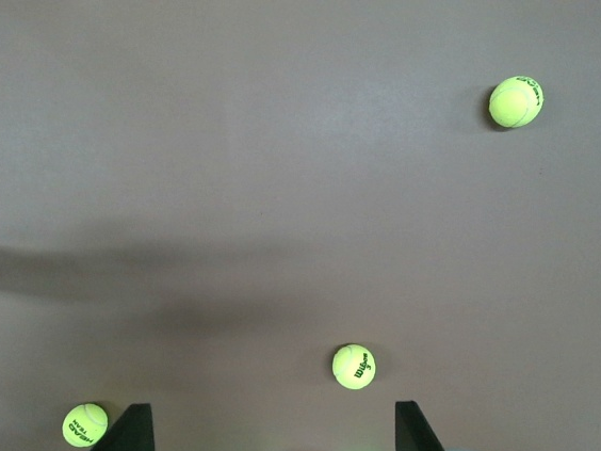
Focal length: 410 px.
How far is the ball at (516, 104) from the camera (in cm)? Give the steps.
Physical size ≈ 6.5 cm
Edge pixels: (516, 77), (516, 127)
Size in pixels = 127 - 77 = 50 px
Depth = focal length * physical size / size in pixels = 410 * 6.5 / 50 = 53.3 cm
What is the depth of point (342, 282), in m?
0.66
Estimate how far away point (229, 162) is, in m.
0.63
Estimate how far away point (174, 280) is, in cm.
67.0
